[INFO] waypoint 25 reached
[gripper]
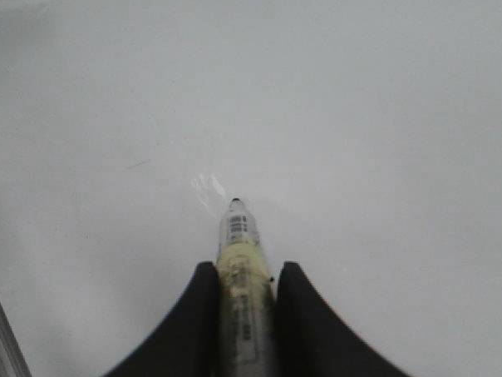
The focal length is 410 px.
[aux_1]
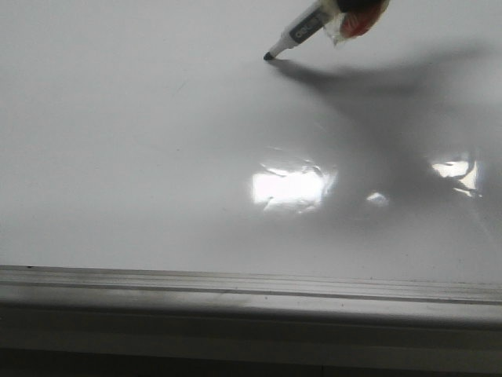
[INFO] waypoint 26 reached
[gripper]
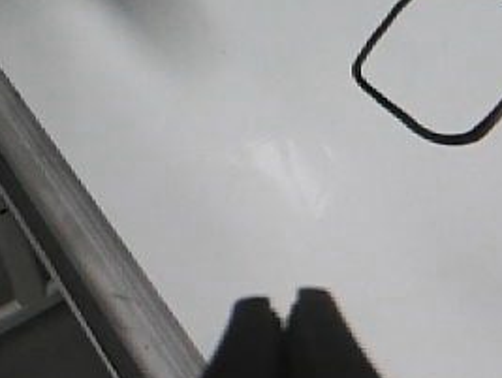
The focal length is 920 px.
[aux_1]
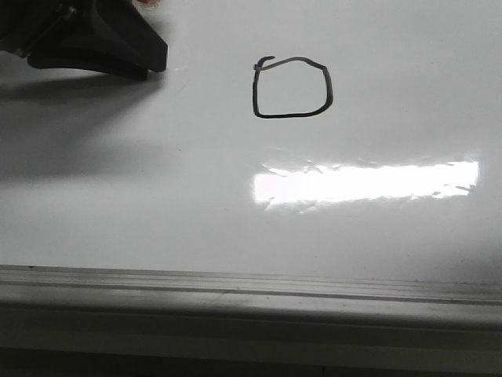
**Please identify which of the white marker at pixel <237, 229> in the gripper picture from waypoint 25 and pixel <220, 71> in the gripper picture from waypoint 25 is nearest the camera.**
white marker at pixel <237, 229> in the gripper picture from waypoint 25

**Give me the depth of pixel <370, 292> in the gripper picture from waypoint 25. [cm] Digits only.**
19

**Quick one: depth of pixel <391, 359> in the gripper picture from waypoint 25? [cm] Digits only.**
17

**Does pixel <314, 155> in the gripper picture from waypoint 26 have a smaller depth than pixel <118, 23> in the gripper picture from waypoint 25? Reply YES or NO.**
NO

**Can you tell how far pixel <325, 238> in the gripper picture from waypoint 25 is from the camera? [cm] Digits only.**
20

